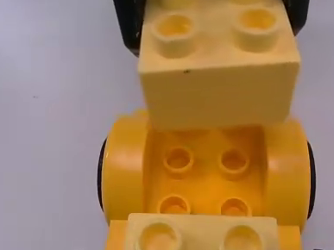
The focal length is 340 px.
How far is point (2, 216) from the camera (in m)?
0.12
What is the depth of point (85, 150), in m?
0.13
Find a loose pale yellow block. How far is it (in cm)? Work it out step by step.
Location: (218, 91)
Opposite edges: (139, 52), (296, 42)
Size in the image = sqrt((296 - 139)**2 + (52 - 42)**2) = 157 px
Actual size ~ 3.2 cm
Depth = focal length * actual size / size in the image = 340 * 3.2 / 157 = 6.9 cm
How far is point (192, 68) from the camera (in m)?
0.07
